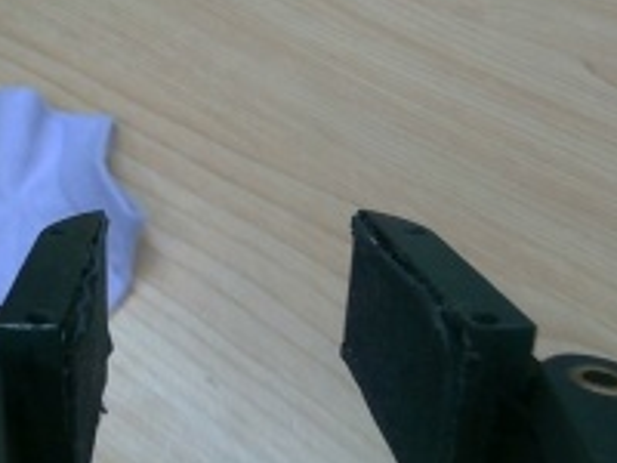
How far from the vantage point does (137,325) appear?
187mm

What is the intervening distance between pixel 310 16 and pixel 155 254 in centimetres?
12.1

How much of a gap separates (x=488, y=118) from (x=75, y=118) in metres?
0.14

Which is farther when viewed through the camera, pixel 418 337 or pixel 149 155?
pixel 149 155

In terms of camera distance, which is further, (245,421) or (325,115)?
(325,115)

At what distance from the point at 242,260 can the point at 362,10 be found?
0.12 m

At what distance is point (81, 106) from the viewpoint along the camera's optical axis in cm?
23.4

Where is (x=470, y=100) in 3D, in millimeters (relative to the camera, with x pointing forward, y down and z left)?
(243, -45, -53)

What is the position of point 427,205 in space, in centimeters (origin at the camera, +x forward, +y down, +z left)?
(21.6, -0.8, -3.5)

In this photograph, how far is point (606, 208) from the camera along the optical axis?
0.22m

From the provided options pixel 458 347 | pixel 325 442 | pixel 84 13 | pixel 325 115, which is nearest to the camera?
pixel 458 347

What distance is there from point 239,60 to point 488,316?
19.3cm

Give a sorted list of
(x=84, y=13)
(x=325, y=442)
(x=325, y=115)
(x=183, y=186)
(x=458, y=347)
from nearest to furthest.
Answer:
1. (x=458, y=347)
2. (x=325, y=442)
3. (x=183, y=186)
4. (x=325, y=115)
5. (x=84, y=13)

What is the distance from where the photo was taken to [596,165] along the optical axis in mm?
229

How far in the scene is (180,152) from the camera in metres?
0.22

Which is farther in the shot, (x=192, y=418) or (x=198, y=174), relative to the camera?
(x=198, y=174)

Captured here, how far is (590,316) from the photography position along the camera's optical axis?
0.650 feet

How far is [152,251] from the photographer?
201mm

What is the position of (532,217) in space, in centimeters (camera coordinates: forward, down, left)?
(21.6, -0.4, -6.4)

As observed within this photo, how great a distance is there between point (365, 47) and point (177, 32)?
0.237 feet

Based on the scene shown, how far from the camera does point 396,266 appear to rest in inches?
3.62

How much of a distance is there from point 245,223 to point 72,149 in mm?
63

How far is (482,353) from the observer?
76mm
